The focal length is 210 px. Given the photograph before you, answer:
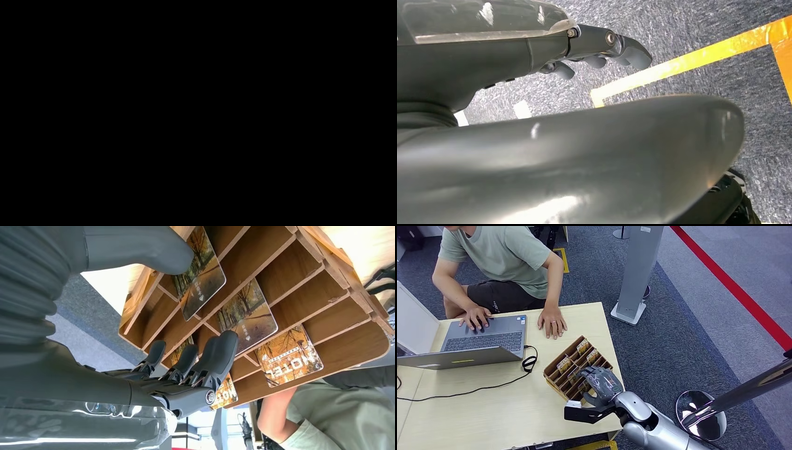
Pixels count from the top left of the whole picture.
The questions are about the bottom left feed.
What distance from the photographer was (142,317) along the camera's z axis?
0.257m

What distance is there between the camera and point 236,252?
0.535ft

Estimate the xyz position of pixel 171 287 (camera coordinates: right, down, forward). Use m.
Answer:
(-0.023, -0.044, 0.185)

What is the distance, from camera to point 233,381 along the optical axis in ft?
0.777

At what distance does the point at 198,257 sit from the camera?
16.1cm

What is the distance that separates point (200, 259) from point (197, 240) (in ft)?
0.053

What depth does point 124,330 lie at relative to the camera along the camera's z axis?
9.15 inches

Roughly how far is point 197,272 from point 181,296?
2.7cm

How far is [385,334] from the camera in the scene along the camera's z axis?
5.90 inches

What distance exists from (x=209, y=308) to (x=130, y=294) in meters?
0.136

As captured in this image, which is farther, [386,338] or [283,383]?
[283,383]

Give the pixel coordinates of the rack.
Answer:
(326, 305)

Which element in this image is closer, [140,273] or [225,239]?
[225,239]

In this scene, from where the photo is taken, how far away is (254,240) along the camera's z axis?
148 millimetres

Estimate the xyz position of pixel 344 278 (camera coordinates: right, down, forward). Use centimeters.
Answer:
(9.4, -3.8, 13.2)

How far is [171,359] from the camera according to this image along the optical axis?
9.95 inches
